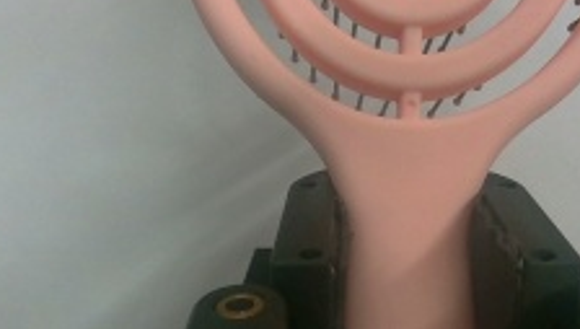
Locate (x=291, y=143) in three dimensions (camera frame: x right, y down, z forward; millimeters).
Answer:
(1, -6, 171)

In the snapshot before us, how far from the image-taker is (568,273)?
61mm

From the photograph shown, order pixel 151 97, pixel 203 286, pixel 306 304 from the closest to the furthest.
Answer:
pixel 306 304 → pixel 203 286 → pixel 151 97

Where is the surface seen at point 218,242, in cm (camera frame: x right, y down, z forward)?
(-2.0, 2.2, 16.0)

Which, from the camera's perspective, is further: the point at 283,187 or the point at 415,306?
the point at 283,187

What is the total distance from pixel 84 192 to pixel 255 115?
5.5 cm

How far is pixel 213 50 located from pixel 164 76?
1.8 centimetres

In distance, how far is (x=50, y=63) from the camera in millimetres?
187

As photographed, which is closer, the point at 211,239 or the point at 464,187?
the point at 464,187

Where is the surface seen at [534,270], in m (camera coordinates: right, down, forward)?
(0.028, 0.012, 0.061)

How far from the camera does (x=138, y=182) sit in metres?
0.169

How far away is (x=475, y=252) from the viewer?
76 millimetres

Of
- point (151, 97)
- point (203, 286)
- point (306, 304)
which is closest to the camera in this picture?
point (306, 304)

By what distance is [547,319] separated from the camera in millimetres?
62

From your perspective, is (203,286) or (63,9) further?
(63,9)

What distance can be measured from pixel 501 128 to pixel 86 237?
0.412 feet

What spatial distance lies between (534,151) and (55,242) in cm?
14.3

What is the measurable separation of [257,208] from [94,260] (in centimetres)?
4.7

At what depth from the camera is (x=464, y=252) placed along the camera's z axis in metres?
0.077

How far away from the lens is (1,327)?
6.09 inches

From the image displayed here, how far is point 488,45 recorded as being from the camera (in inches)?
2.94

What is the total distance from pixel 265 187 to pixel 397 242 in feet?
0.303

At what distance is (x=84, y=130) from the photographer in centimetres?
17.7
